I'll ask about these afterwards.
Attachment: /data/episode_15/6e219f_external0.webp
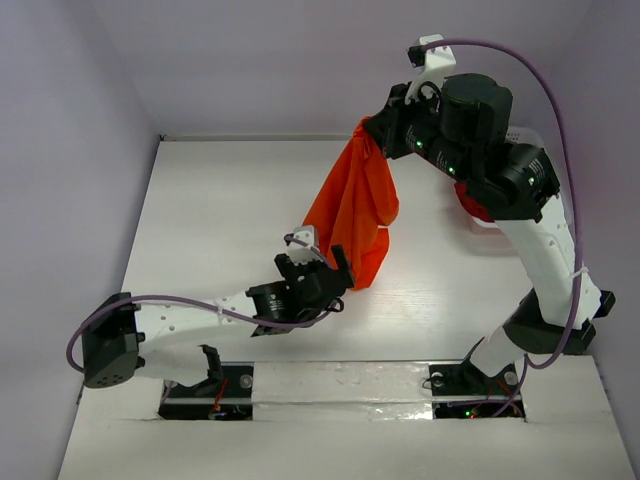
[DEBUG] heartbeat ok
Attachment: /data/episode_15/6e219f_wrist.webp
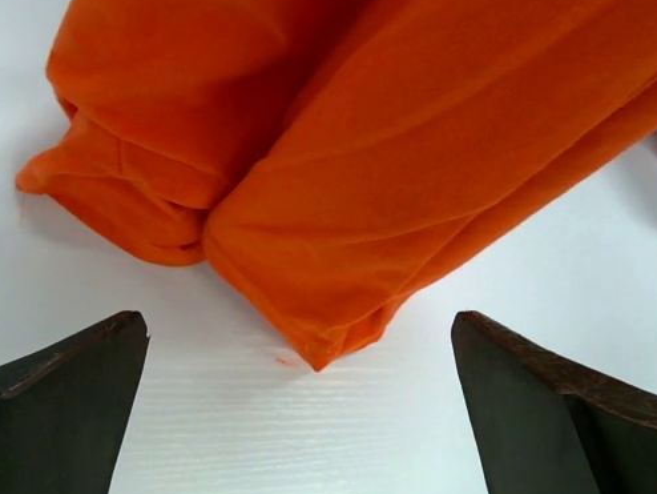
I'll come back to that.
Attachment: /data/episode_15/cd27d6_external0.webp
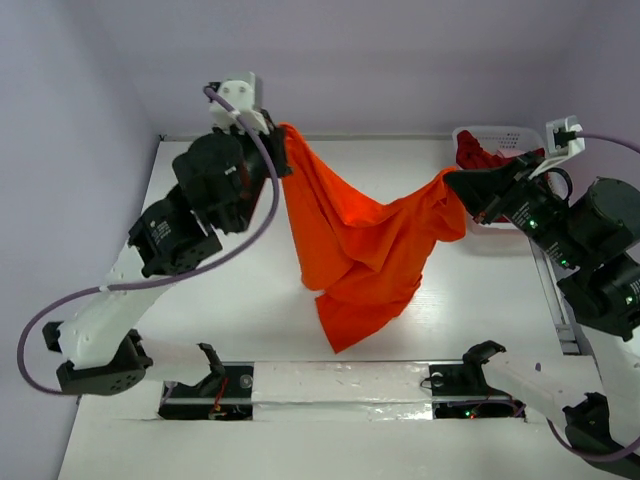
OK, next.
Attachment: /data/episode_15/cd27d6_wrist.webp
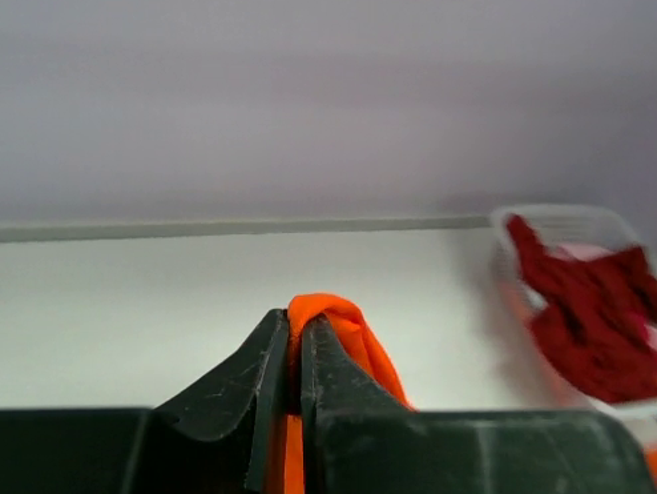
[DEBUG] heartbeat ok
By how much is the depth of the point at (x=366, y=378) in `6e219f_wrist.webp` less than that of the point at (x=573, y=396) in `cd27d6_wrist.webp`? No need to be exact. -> 356 mm.
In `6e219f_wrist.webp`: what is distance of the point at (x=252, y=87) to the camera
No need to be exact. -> 197 mm.
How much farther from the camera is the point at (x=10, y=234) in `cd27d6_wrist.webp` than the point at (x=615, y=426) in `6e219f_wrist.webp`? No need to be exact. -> 665 mm.
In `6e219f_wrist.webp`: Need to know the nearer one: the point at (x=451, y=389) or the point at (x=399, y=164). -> The point at (x=399, y=164).
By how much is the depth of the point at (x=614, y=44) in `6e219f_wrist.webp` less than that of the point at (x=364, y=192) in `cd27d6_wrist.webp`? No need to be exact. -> 753 mm.
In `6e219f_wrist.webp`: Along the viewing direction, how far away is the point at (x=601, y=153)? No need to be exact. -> 134 mm.
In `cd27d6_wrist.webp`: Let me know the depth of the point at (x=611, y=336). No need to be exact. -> 692 mm.
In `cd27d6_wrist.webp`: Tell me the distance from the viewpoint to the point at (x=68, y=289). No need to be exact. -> 691 mm.
